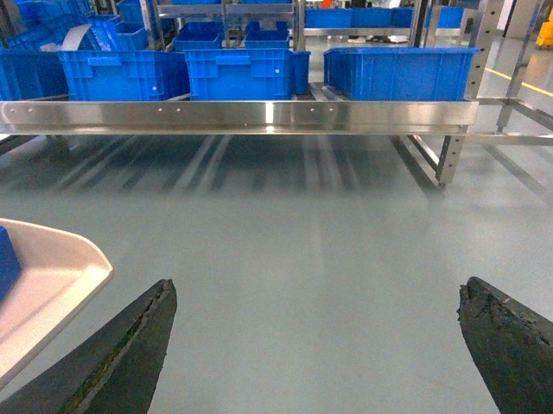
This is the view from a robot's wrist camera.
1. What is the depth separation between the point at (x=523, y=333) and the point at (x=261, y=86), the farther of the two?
Around 1.013 m, I think.
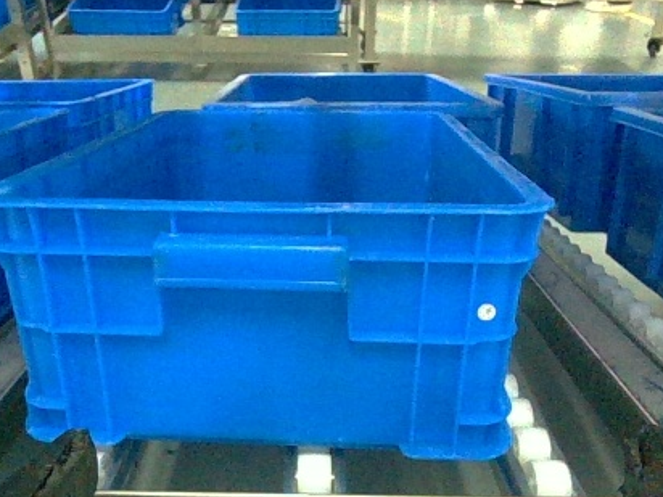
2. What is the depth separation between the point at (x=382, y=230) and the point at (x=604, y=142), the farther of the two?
Around 0.455 m, I think.
